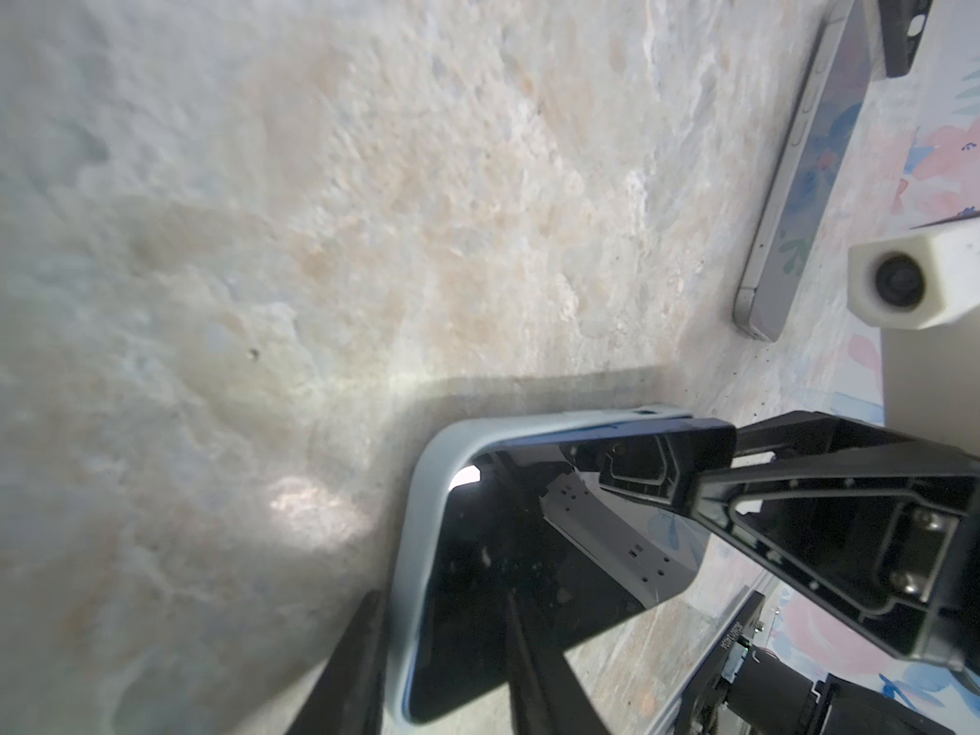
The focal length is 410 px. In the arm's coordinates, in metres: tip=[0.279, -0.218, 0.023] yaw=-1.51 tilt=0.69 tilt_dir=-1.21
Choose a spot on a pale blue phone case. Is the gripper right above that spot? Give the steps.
Pale blue phone case: pixel (411, 541)
Where the gripper would land: (442, 614)
Gap right in the picture ≈ -0.005 m
Gap up in the picture ≈ 0.016 m
Picture right, in the arm's axes = (cos(yaw), sin(yaw)) = (cos(-1.51), sin(-1.51)) = (0.061, -0.998)
Picture up, in the arm's axes = (-sin(yaw), cos(yaw)) = (0.998, 0.061)
Move = gap right · picture right + gap up · picture up = -0.005 · (0.061, -0.998) + 0.016 · (0.998, 0.061) = (0.016, 0.006) m
Goal = tip + move = (0.279, -0.218) + (0.016, 0.006) = (0.295, -0.212) m
Length of the move = √(0.016² + 0.006²) = 0.017 m
Lined up (within 0.02 m)? 0.017 < 0.02, so yes
